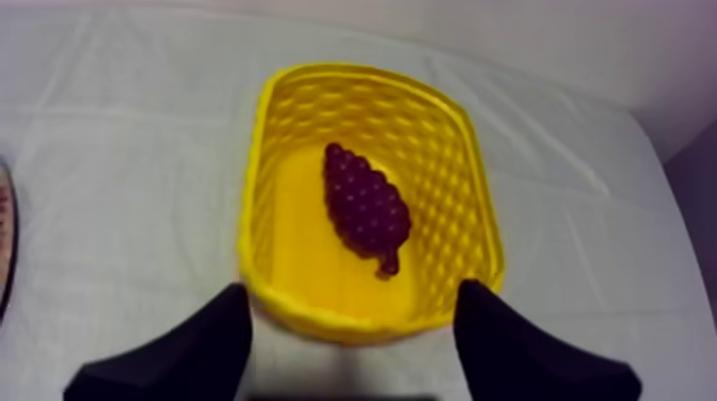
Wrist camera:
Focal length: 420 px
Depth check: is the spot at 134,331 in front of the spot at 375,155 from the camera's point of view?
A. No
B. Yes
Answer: B.
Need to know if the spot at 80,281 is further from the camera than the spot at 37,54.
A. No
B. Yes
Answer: A.
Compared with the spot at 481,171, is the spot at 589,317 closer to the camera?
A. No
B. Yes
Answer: A.
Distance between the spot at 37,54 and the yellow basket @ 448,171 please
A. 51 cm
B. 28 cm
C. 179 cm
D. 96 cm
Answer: A.
